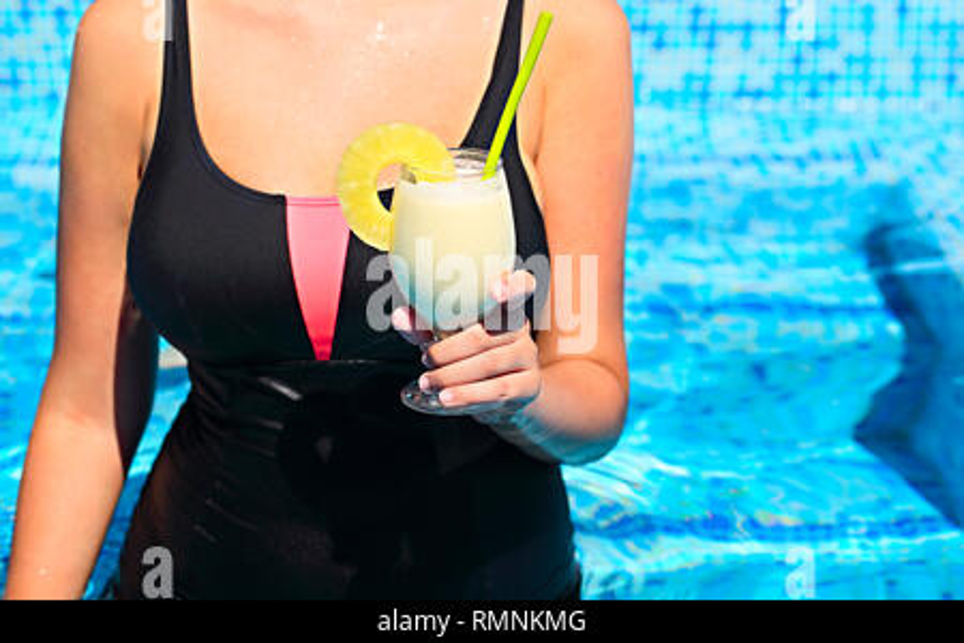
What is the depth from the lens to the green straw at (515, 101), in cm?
129.1
